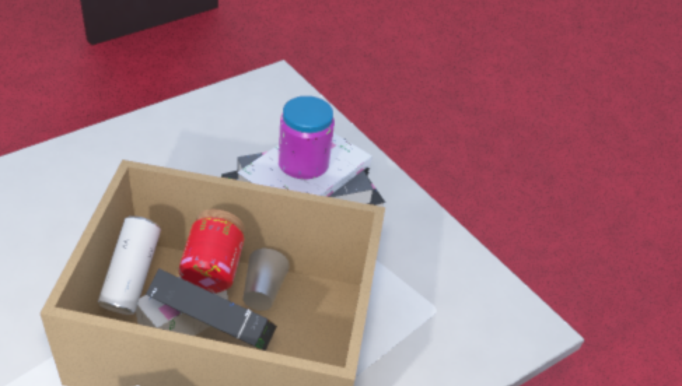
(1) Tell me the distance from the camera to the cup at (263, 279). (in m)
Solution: Roughly 1.150 m.
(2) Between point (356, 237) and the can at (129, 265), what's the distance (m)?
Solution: Roughly 0.337 m.
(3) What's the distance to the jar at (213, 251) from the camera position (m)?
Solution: Roughly 1.054 m.
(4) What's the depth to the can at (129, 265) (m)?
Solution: Roughly 1.048 m.
